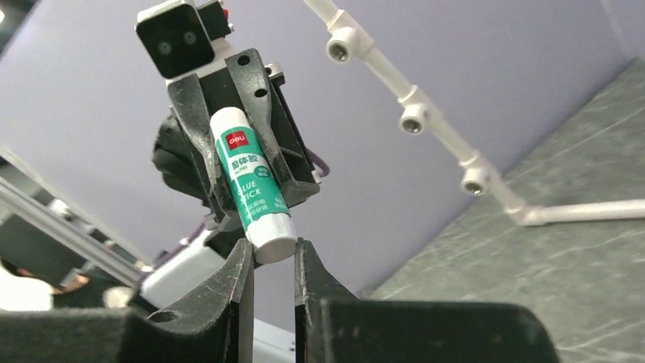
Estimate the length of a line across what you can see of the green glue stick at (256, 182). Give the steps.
Real size ≈ 1.8 cm
Opposite edges: (231, 191), (272, 177)
Apparent size = √((272 − 231)² + (191 − 177)²) = 43 px
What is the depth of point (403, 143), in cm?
73.6
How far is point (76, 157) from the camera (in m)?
0.734
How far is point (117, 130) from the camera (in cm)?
72.0
